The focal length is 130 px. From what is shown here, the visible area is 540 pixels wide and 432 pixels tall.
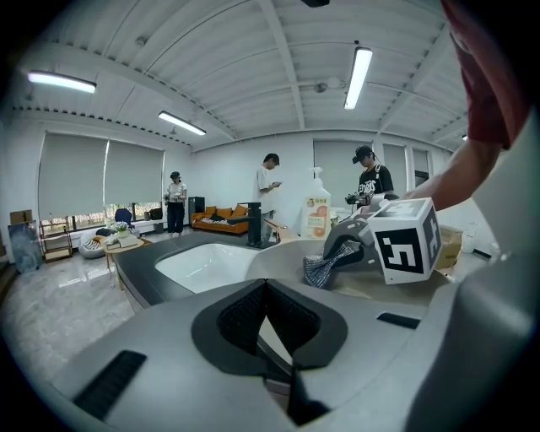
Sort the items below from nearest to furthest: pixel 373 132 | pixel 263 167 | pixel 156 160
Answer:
1. pixel 263 167
2. pixel 373 132
3. pixel 156 160

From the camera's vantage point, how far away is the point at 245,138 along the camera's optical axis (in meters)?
3.27

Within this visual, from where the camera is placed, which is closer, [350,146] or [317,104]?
[317,104]

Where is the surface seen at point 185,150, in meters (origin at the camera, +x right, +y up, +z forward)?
(-2.804, 2.253, 3.632)

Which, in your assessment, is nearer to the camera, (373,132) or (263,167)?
(263,167)

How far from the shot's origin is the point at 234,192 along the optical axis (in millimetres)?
3600

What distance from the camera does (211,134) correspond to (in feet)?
10.36

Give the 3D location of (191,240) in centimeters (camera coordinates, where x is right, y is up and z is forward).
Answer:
(-35.5, -11.7, 54.6)

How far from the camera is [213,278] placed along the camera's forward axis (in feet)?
1.28

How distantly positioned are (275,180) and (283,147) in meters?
0.90

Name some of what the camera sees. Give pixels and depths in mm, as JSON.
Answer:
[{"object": "white sink", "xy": [202, 261], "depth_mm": 463}]

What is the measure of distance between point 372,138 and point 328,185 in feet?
5.59

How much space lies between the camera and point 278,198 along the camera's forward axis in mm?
3255

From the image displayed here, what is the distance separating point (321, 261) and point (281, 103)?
2.88m

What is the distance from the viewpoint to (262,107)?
2127 mm

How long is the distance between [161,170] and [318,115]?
4.56m

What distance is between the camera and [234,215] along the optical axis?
3.45 metres

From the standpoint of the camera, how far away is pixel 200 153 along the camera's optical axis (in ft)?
12.53
